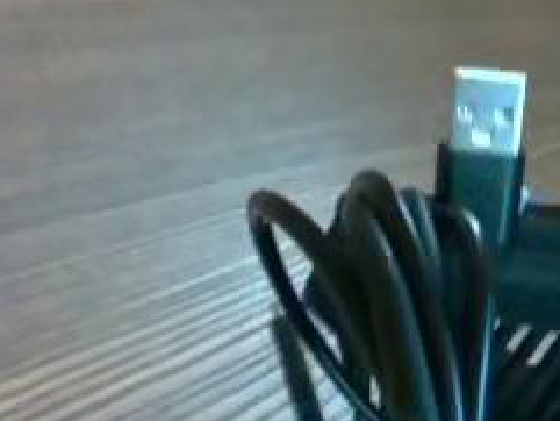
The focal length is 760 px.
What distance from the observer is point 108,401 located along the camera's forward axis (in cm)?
29.4

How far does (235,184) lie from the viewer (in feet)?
1.13

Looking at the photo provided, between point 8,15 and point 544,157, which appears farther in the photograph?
point 544,157

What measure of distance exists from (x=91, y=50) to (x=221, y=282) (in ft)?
0.34

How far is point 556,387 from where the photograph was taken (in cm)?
13.0

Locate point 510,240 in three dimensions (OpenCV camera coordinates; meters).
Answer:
(0.038, 0.005, 0.122)

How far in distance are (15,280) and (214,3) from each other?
0.495 feet

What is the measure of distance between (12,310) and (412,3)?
270 millimetres

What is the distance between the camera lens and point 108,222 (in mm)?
310

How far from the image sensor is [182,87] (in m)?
0.34

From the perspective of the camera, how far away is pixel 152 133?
328mm

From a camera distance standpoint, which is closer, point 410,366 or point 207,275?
point 410,366

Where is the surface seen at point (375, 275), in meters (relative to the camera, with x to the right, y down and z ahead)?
(0.011, 0.008, 0.088)

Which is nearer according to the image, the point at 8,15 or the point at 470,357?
the point at 470,357

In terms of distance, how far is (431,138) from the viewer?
41.8 cm

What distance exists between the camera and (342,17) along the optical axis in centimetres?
40.0

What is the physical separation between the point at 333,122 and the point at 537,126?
17.0 cm

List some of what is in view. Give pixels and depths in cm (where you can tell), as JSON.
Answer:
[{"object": "silver USB plug", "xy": [491, 117], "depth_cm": 11.4}, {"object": "cables", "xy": [405, 345]}]
